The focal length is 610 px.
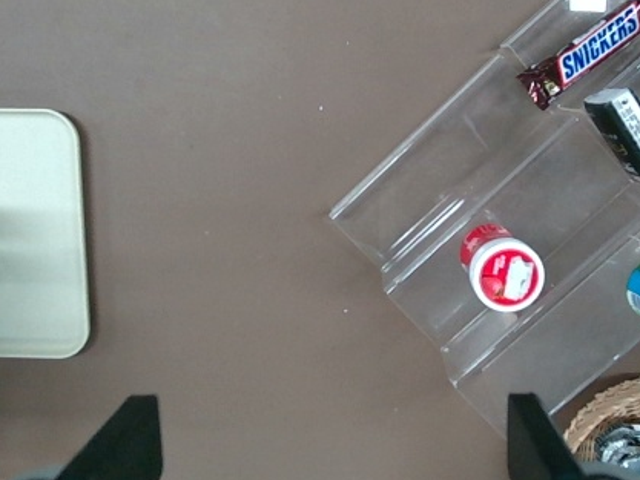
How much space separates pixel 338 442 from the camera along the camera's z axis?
25.83 inches

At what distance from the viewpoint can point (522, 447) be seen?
0.125m

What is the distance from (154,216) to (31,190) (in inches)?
4.79

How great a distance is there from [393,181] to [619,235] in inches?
8.24

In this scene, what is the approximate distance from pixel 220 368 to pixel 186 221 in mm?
157

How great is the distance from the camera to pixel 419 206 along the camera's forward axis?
0.589 metres

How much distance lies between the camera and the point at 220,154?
60.2cm

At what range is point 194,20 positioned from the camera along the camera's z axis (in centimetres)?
57.6

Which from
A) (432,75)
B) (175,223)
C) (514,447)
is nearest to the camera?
(514,447)

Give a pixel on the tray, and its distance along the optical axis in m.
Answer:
[16, 287], 0.654 m

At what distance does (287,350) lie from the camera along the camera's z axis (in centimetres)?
63.8

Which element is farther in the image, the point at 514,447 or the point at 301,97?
the point at 301,97

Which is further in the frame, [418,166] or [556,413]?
[556,413]

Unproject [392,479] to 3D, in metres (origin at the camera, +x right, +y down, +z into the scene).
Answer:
(0.077, 0.250, 0.659)

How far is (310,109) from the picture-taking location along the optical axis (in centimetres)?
58.3

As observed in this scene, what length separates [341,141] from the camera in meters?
0.587

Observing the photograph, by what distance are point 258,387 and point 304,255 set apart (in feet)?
0.489

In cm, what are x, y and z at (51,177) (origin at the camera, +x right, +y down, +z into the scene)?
(-26.2, -6.3, 62.4)
